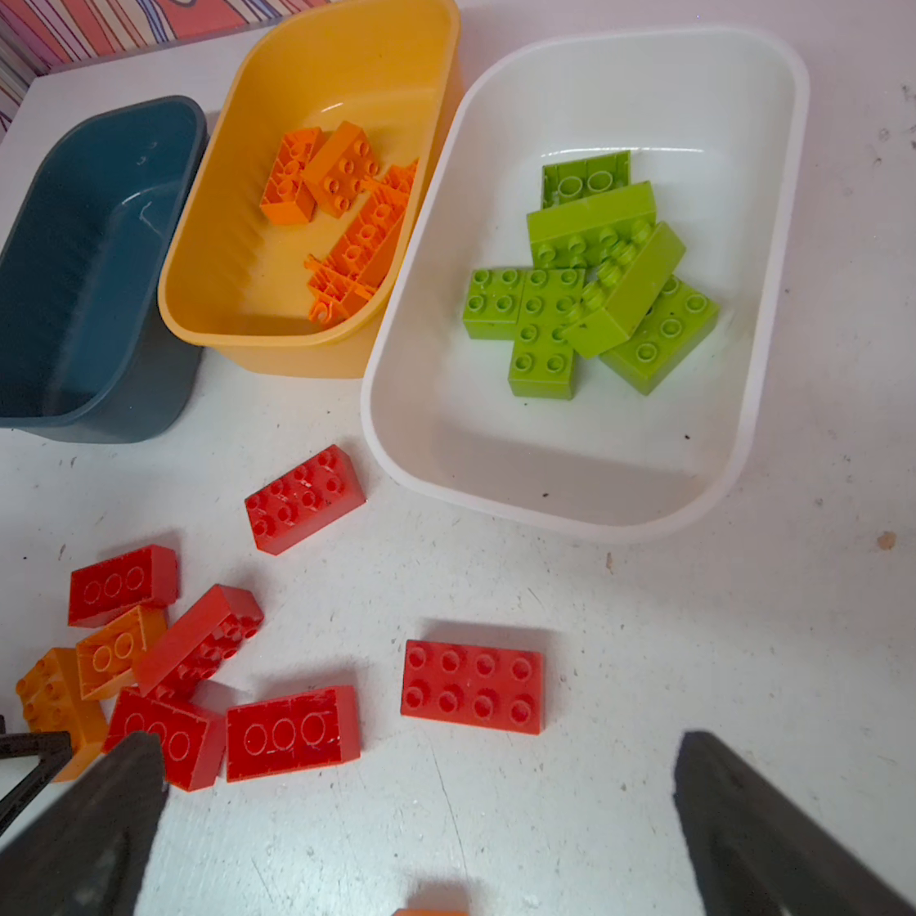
> If a hand at the photo's centre retreats from the white tray near (x=615, y=466), does it go right or left?
left
> Were the wrist camera rolled upside down about its lens axis, would the studs-up red lego near (x=468, y=684) show up to the right or left of the green lego near (x=680, y=320)?
right
> If the white tray near (x=615, y=466) is the target, which direction of camera turn would worsen the aim, right or left?
left
> To slide the orange brick near (x=47, y=688) away from the centre of the photo, which side of it should I push, left or right?
right
> Nudging the orange brick near (x=47, y=688) so it sits nearer the image's vertical centre line means moving it which way, right or left?
right
> Say someone nudges the green lego near (x=680, y=320) straight away from the middle of the picture. Would it slide right or left?
right
